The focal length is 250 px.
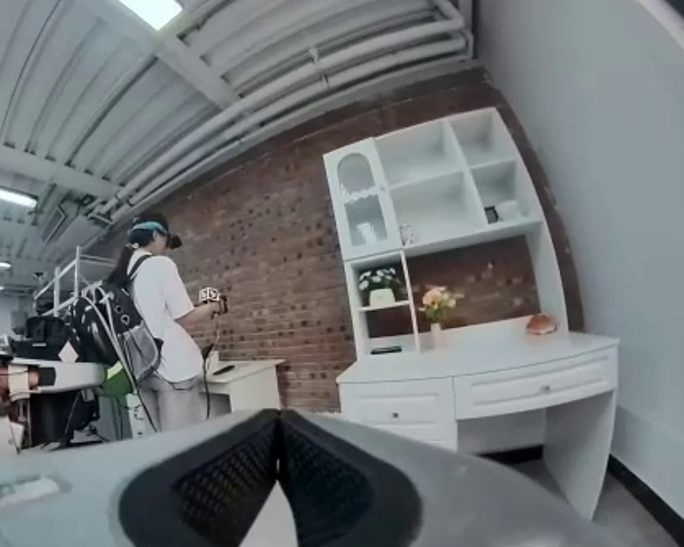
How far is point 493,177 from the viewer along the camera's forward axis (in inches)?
50.10

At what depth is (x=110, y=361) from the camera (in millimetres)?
591

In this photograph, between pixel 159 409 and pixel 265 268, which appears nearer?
pixel 159 409

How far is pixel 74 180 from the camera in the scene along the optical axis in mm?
1597

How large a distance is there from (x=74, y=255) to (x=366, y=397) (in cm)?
476.6

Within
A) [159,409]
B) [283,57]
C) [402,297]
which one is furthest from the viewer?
[283,57]

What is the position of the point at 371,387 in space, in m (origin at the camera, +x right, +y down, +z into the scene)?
(0.113, 0.391, 0.821)

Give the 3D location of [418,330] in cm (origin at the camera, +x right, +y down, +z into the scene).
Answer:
(44.8, 32.2, 142.5)

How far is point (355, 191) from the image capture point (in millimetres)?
1313

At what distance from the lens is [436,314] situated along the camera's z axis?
118.6 cm

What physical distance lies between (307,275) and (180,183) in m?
1.771

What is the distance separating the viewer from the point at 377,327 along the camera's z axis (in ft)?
4.877

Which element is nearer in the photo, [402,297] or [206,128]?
[402,297]

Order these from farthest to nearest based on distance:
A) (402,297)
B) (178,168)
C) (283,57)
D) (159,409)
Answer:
(178,168), (283,57), (402,297), (159,409)

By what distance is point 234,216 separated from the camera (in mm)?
1894

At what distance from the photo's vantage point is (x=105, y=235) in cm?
242.8

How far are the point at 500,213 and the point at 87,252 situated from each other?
4930 millimetres

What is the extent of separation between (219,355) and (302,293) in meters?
0.893

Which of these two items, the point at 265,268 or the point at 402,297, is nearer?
the point at 402,297

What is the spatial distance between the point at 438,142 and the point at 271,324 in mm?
1593

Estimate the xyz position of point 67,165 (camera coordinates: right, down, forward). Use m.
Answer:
(-2.814, -1.252, 1.498)

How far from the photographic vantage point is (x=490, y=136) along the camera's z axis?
1.318 m

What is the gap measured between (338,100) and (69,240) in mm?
4102
